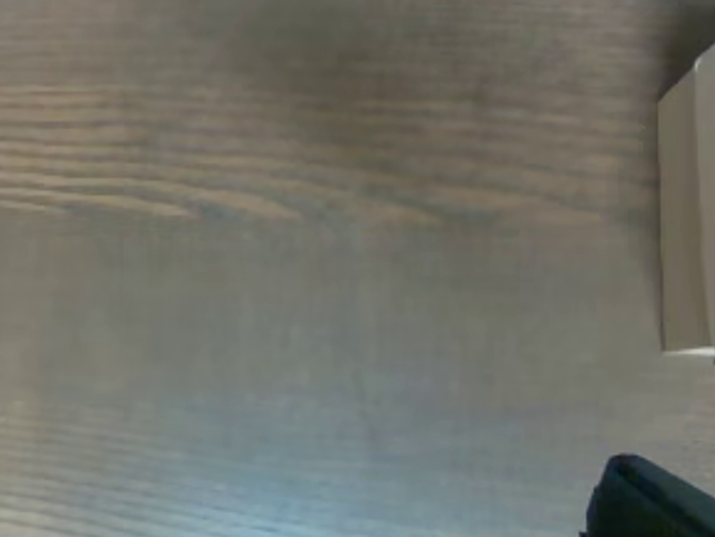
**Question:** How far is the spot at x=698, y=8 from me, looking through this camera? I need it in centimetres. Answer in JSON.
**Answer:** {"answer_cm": 47.2}

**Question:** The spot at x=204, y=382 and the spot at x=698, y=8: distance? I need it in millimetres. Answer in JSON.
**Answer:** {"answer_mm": 341}

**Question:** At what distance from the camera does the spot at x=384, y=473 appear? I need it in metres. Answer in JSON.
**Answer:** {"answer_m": 0.432}

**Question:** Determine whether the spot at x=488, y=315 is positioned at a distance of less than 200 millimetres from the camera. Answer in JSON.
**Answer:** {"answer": false}

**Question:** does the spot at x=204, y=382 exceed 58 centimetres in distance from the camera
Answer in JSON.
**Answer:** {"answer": false}

